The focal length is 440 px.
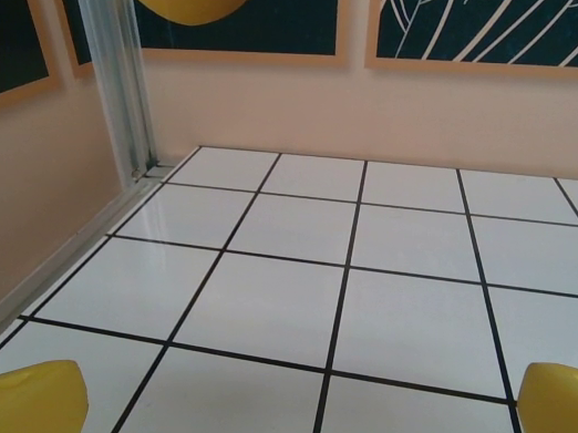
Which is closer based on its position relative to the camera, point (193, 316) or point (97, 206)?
point (193, 316)

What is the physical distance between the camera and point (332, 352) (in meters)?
0.262

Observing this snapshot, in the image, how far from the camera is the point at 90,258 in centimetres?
34.4

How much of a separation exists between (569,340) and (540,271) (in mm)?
70

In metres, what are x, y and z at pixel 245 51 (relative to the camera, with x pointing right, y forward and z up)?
(-0.047, 0.472, 0.176)

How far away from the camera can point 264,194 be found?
432 mm

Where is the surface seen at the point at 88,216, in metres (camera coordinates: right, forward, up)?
(-0.213, 0.467, 0.000)

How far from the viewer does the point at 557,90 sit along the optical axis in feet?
1.395

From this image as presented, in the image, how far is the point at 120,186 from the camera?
0.524m

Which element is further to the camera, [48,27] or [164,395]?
[48,27]

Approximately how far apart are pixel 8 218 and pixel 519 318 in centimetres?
40.2

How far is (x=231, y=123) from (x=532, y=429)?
470 millimetres

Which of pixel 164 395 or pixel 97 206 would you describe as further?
pixel 97 206

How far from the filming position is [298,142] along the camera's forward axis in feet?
1.674

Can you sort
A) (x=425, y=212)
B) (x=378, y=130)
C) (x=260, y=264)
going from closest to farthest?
(x=260, y=264) < (x=425, y=212) < (x=378, y=130)

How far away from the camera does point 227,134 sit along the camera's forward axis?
20.68 inches

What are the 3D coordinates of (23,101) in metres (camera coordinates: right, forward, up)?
(-0.230, 0.381, 0.100)

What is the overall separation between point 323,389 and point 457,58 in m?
0.349

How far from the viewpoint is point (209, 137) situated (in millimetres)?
533

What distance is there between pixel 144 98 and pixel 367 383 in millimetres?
418

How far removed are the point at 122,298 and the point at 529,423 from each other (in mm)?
273

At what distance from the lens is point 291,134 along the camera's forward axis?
508 mm

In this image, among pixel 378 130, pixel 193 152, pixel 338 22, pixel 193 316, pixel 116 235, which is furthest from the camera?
pixel 193 152
